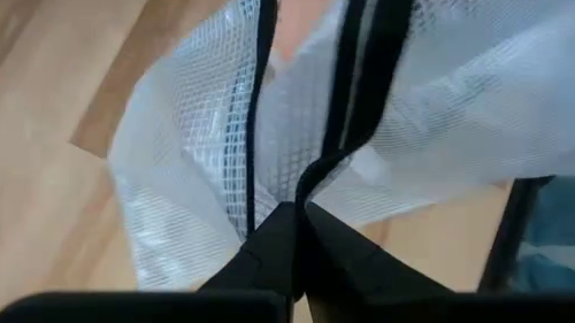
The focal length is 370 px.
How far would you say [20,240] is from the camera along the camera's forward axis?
0.242 meters

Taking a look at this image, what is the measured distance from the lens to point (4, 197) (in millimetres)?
244

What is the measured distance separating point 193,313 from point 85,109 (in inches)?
10.57

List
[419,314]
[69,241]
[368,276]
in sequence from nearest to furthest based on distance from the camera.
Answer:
[419,314]
[368,276]
[69,241]

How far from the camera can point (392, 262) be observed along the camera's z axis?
70mm

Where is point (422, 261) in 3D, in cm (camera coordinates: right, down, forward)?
(9.9, 7.4, 28.1)

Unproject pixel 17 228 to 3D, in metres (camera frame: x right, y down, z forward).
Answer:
(-0.185, 0.046, 0.243)

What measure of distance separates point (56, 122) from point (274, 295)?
10.90 inches

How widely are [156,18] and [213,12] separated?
0.141 feet

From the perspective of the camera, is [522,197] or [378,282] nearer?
[378,282]

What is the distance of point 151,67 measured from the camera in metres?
0.244

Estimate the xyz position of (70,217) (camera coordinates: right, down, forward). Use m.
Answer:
(-0.150, 0.039, 0.249)

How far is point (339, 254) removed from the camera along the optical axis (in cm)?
7.3

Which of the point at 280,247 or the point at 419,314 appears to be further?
the point at 280,247

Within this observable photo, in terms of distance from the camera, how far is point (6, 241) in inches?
9.49

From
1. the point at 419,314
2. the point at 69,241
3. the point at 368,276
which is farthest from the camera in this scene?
the point at 69,241

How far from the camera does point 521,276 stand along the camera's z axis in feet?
0.955

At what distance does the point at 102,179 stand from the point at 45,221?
0.154ft

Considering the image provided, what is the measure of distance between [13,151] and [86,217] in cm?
7.1

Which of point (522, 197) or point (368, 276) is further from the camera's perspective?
point (522, 197)

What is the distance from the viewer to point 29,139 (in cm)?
25.1

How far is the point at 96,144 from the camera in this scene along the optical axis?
0.845ft
